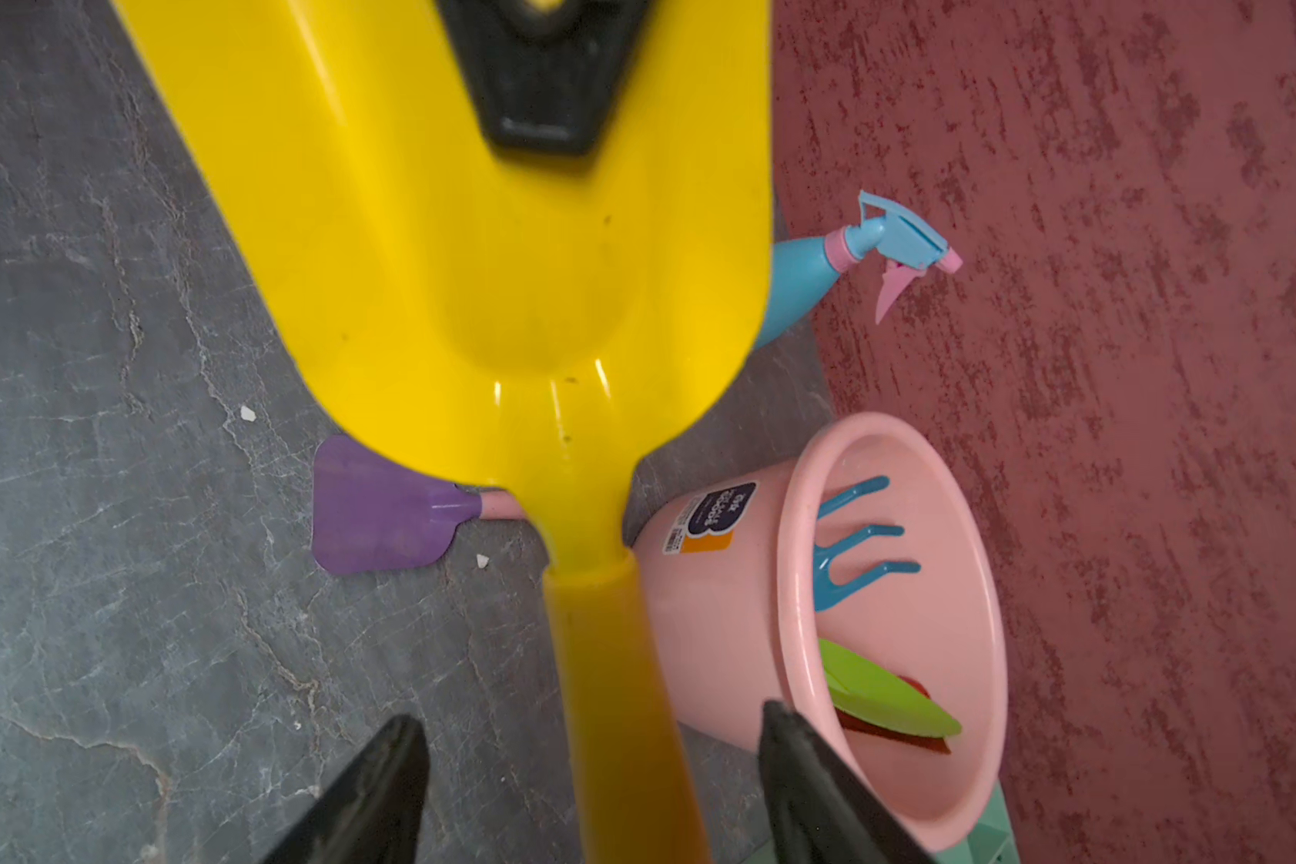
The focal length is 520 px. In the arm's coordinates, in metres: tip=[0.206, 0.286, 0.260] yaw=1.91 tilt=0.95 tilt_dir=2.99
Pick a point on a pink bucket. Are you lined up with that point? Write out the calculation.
Pink bucket: pixel (728, 569)
Where the gripper would land, going straight down: (591, 744)
Error right in the picture ≈ 0.171 m
Error up in the picture ≈ 0.054 m
Picture right, in the arm's axes = (cos(yaw), sin(yaw)) = (cos(1.91), sin(1.91)) = (-0.333, 0.943)
Picture up, in the arm's axes = (-sin(yaw), cos(yaw)) = (-0.943, -0.333)
Move = error right × picture right + error up × picture up = 0.171 × (-0.333, 0.943) + 0.054 × (-0.943, -0.333) = (-0.108, 0.143) m
Goal = tip + move = (0.206, 0.286) + (-0.108, 0.143) = (0.098, 0.429) m
Distance to move = √((-0.108)² + 0.143²) = 0.179 m
Lined up (within 0.02 m)? 0.179 ≥ 0.02, so no
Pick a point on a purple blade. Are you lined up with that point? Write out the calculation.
Purple blade: pixel (384, 514)
Where the gripper would land, going straight down: (591, 744)
Error right in the picture ≈ 0.006 m (measured in the arm's xy plane; from this camera angle, the point appears left of the landing spot)
Error up in the picture ≈ 0.083 m
Picture right, in the arm's axes = (cos(yaw), sin(yaw)) = (cos(1.91), sin(1.91)) = (-0.333, 0.943)
Picture up, in the arm's axes = (-sin(yaw), cos(yaw)) = (-0.943, -0.333)
Move = error right × picture right + error up × picture up = 0.006 × (-0.333, 0.943) + 0.083 × (-0.943, -0.333) = (-0.080, -0.022) m
Goal = tip + move = (0.206, 0.286) + (-0.080, -0.022) = (0.126, 0.264) m
Distance to move = √((-0.080)² + (-0.022)²) = 0.083 m
Lined up (within 0.02 m)? 0.083 ≥ 0.02, so no
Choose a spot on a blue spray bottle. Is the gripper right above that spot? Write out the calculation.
Blue spray bottle: pixel (810, 261)
Where the gripper would land, going straight down: (591, 744)
Error right in the picture ≈ 0.282 m
Error up in the picture ≈ 0.291 m
Picture right, in the arm's axes = (cos(yaw), sin(yaw)) = (cos(1.91), sin(1.91)) = (-0.333, 0.943)
Picture up, in the arm's axes = (-sin(yaw), cos(yaw)) = (-0.943, -0.333)
Move = error right × picture right + error up × picture up = 0.282 × (-0.333, 0.943) + 0.291 × (-0.943, -0.333) = (-0.368, 0.169) m
Goal = tip + move = (0.206, 0.286) + (-0.368, 0.169) = (-0.162, 0.455) m
Distance to move = √((-0.368)² + 0.169²) = 0.405 m
Lined up (within 0.02 m)? 0.405 ≥ 0.02, so no
